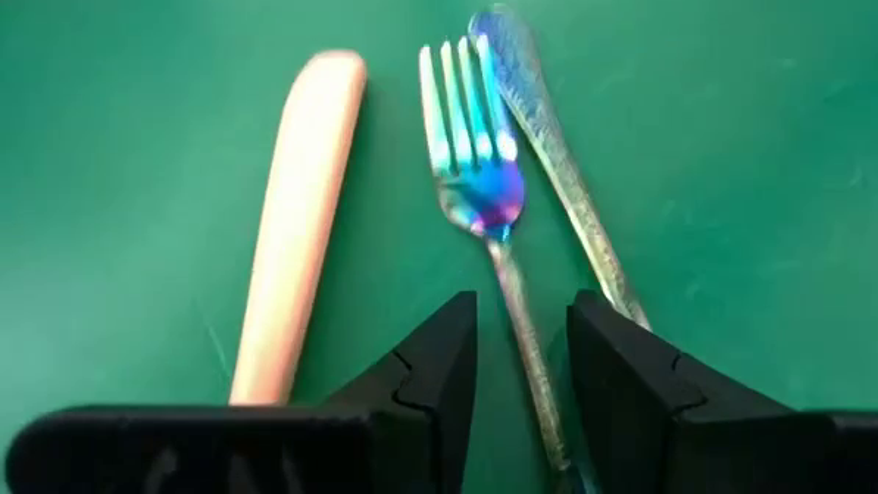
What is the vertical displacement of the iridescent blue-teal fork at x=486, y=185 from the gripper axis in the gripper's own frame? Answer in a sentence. Move 0.025 m up.
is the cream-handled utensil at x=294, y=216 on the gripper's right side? No.
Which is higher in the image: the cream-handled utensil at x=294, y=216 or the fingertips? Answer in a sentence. The cream-handled utensil at x=294, y=216 is higher in the image.
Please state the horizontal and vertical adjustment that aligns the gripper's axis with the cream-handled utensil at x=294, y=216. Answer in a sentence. Shift 0.051 m left and 0.021 m up.
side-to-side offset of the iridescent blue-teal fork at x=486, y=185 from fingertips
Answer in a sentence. My estimate is 0.008 m left.
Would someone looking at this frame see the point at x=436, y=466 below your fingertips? Yes.
